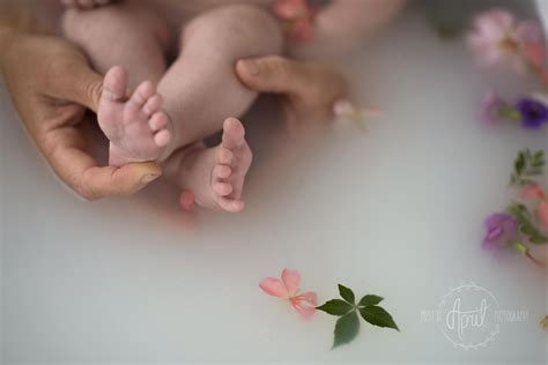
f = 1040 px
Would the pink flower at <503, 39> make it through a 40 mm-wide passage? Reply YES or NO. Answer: NO
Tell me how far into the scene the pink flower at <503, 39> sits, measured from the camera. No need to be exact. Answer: 750 mm
